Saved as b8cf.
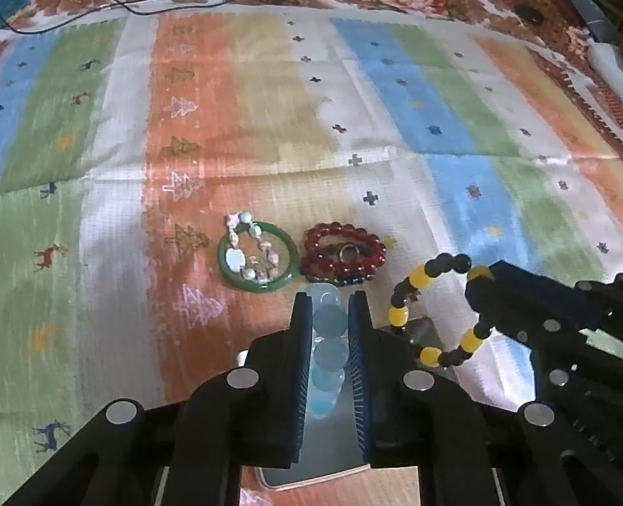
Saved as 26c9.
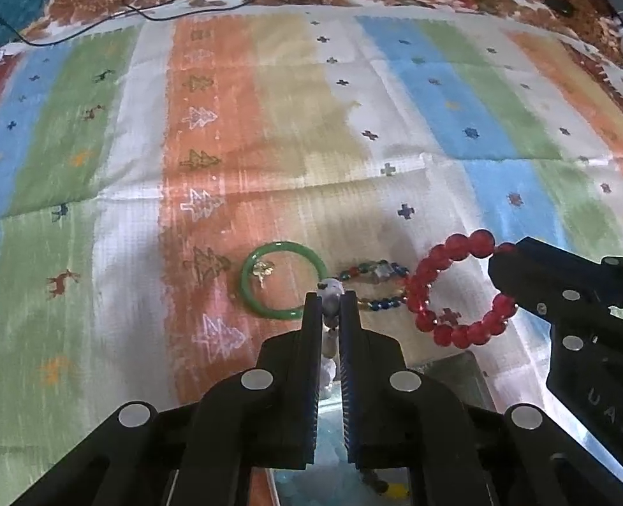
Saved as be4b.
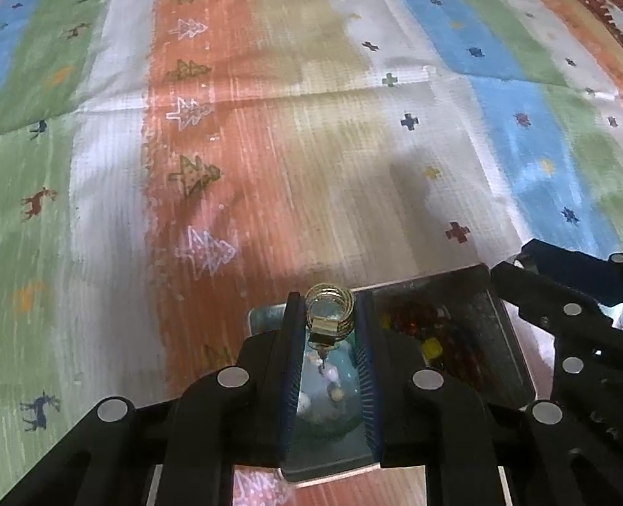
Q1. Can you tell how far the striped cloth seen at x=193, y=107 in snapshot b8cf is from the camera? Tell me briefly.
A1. That's 0.442 metres.

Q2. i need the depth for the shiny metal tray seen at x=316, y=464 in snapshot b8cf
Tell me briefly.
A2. 0.259 metres, roughly.

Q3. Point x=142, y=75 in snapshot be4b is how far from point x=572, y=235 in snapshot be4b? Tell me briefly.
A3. Approximately 0.433 metres.

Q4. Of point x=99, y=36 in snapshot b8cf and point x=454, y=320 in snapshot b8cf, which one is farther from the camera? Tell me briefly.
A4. Point x=99, y=36 in snapshot b8cf.

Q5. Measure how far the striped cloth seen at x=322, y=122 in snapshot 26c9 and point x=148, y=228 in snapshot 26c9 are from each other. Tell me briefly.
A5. About 0.229 metres apart.

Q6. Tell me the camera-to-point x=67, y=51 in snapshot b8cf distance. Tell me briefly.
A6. Around 0.468 metres.

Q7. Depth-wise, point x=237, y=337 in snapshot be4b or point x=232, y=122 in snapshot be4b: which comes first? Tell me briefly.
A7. Point x=237, y=337 in snapshot be4b is closer.

